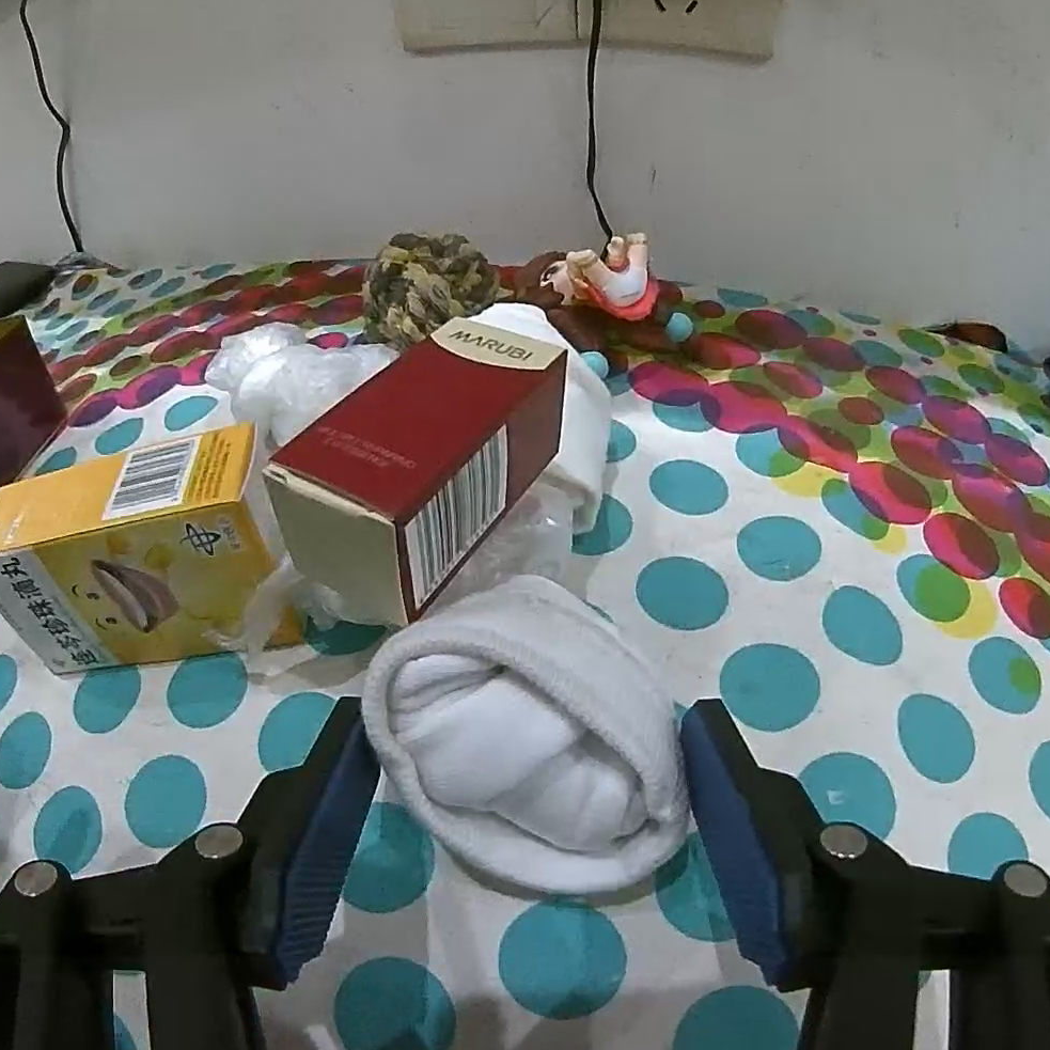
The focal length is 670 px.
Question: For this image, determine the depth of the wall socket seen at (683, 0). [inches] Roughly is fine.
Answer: It's about 8 in away.

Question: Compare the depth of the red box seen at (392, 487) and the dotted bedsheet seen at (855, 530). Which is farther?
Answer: The dotted bedsheet is the more distant one.

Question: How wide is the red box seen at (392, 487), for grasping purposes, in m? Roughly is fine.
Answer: It measures about 0.04 m.

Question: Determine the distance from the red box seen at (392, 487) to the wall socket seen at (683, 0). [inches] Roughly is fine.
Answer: roughly 10 in

